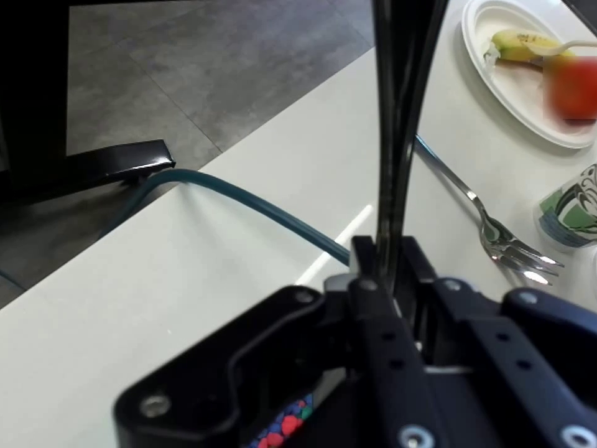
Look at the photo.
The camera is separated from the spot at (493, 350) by 9.2cm.
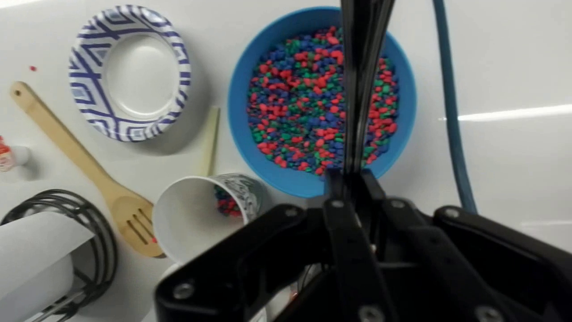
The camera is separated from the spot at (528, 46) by 32.4cm.
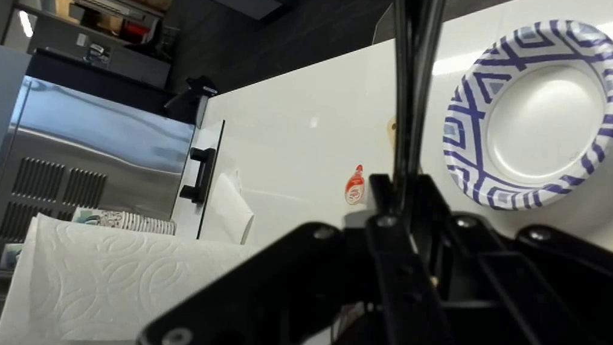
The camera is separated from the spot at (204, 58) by 530.4cm.
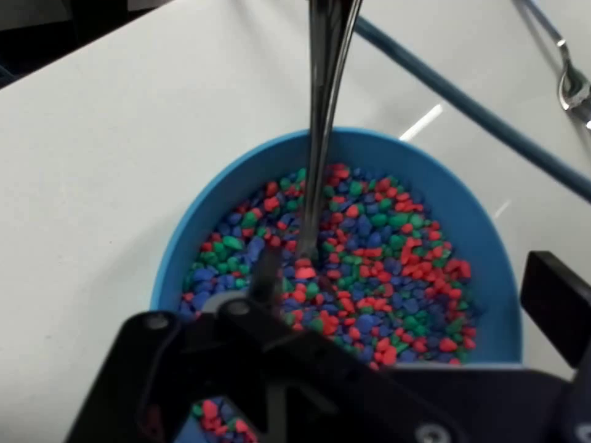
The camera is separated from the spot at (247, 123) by 26.3cm.
